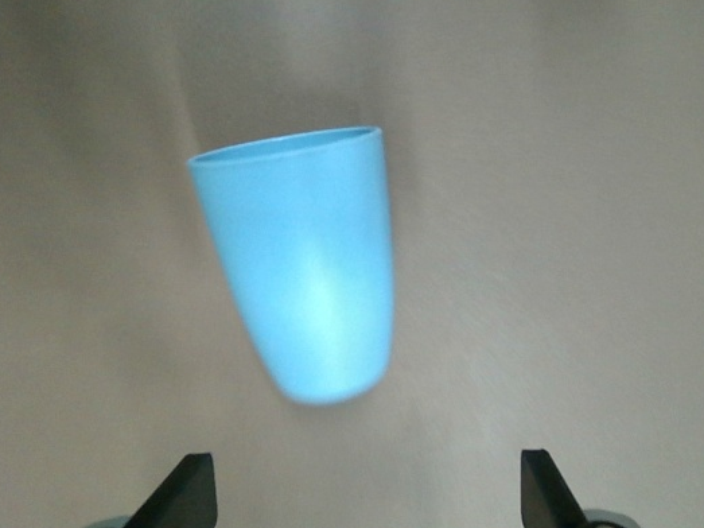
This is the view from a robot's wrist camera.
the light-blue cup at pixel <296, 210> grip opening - 6.9 centimetres
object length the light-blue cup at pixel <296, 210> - 12.2 centimetres
